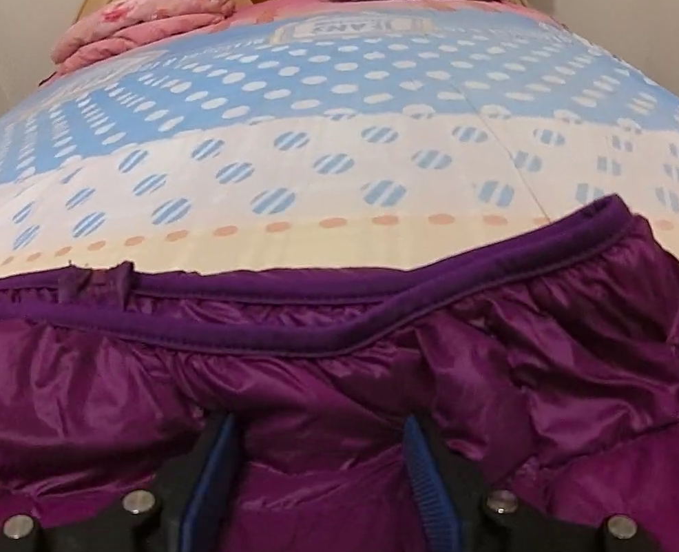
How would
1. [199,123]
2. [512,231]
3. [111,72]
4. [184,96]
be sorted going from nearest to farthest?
[512,231], [199,123], [184,96], [111,72]

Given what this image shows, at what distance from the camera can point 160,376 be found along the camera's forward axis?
101 millimetres

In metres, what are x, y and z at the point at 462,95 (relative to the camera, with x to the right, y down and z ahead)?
(0.126, -0.185, 0.391)

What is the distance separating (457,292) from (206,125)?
0.36 m

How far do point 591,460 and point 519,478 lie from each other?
2.2 cm

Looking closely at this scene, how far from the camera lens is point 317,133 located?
1.126ft

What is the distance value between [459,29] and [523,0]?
973mm

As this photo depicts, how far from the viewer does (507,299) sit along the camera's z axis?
4.06 inches

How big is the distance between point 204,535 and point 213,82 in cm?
55.8

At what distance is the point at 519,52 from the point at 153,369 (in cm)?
65.3

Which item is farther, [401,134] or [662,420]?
[401,134]

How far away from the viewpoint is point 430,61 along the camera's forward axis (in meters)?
0.50

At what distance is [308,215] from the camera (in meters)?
0.26

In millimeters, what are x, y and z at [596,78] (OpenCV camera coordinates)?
(350, -276, 451)

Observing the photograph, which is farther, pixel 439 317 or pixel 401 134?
pixel 401 134

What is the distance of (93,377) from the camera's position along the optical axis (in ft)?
0.32

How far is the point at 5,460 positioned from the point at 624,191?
362mm

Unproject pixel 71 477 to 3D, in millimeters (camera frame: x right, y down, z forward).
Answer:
(-70, 52, 85)

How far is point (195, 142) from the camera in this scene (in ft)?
1.18

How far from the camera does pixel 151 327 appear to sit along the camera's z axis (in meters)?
0.11

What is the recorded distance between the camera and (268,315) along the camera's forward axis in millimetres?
113

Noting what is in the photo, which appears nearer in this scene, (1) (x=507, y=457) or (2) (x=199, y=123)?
(1) (x=507, y=457)

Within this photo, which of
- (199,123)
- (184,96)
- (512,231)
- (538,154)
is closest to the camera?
(512,231)
